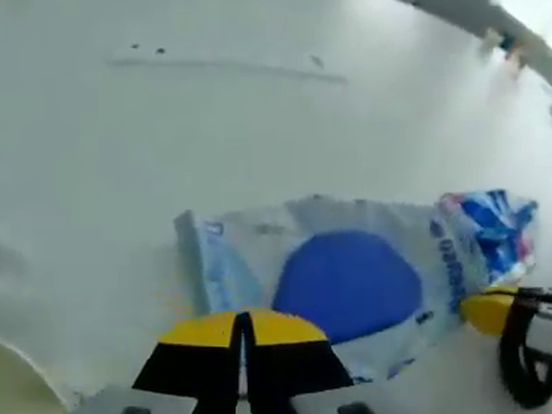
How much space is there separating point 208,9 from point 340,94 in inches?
10.24

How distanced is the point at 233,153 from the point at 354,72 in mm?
243

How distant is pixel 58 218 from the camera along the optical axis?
0.178 m

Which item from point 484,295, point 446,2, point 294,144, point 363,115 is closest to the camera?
point 484,295

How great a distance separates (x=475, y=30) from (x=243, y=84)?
104.35 inches

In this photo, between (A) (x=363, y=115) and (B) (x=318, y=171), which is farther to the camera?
(A) (x=363, y=115)

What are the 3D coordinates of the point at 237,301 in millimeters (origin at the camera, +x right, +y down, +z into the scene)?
(-21, 54, 175)

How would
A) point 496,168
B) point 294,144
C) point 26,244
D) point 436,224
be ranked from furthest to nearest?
point 496,168, point 294,144, point 436,224, point 26,244

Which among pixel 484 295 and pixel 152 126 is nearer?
pixel 484 295

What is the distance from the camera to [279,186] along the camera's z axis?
0.245 metres

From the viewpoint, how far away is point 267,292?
18.3cm

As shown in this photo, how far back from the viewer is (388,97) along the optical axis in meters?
0.378

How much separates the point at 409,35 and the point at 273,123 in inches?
21.45

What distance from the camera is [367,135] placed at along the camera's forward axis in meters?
0.316

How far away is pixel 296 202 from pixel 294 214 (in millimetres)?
10

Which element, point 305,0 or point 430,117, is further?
point 305,0

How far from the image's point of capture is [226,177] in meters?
0.236

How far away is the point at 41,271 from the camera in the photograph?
0.508ft

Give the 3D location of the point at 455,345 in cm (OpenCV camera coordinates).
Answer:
(14.3, 11.0, 20.2)

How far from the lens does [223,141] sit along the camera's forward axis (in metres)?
0.257

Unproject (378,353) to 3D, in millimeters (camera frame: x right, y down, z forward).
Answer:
(70, 97, 187)

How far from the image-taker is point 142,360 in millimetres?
149

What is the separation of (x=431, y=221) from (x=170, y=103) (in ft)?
0.820
